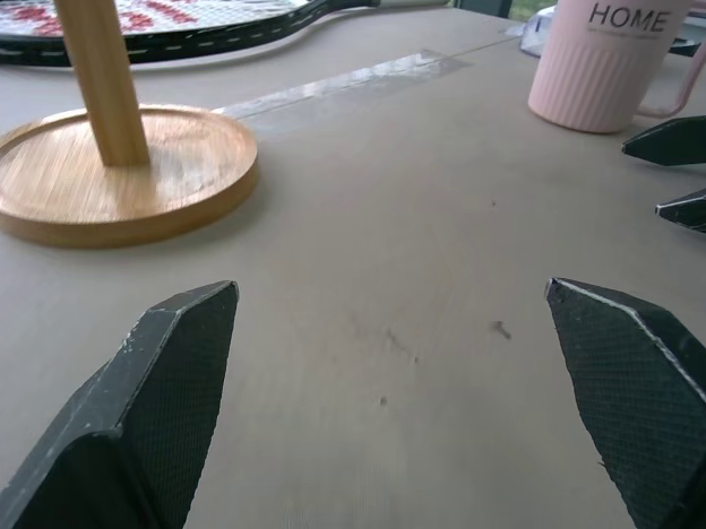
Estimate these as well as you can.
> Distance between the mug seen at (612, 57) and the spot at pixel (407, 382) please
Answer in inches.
about 10.2 in
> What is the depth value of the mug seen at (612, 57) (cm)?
about 27.6 cm
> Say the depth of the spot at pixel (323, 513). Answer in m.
about 0.108 m
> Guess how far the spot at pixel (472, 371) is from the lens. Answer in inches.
about 5.7 in
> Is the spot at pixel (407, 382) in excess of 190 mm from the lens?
nope
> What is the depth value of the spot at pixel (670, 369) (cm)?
about 6.0 cm
